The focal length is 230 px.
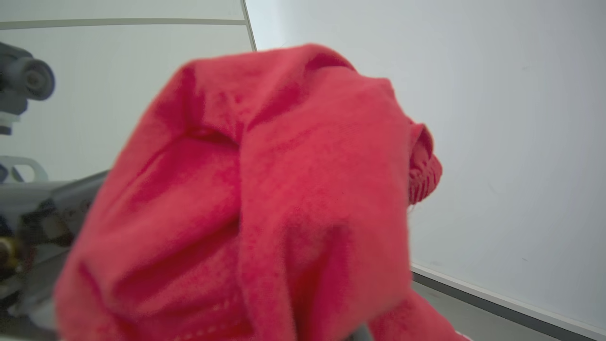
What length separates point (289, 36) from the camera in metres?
0.80

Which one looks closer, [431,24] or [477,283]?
[431,24]

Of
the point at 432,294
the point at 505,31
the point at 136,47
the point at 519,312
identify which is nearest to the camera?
the point at 505,31

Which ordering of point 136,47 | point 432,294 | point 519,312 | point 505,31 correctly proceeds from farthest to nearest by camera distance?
point 432,294
point 519,312
point 136,47
point 505,31

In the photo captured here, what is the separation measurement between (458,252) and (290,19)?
90.5cm

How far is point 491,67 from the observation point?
43.5 cm

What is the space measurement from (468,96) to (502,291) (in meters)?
0.52

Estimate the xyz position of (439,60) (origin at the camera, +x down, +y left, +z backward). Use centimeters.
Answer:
(-28.7, -30.7, -49.9)

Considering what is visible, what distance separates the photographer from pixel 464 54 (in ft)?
1.51

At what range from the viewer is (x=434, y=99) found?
21.21 inches

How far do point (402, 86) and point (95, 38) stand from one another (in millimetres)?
676

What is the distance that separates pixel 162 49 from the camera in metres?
0.49

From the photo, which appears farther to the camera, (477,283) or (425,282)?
(425,282)

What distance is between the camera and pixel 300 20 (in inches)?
28.94

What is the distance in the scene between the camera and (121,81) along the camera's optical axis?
0.46 metres

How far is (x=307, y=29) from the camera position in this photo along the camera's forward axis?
0.73 m

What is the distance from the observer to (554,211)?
44.8 cm

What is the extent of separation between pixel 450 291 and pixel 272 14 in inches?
42.45

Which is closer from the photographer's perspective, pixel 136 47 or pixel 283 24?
pixel 136 47

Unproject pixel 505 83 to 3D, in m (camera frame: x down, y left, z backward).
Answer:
(-0.207, -0.398, -0.430)

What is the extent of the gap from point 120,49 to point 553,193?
0.92 m

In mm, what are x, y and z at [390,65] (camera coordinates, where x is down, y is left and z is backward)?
(-318, -229, -585)

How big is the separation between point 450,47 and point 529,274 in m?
0.56
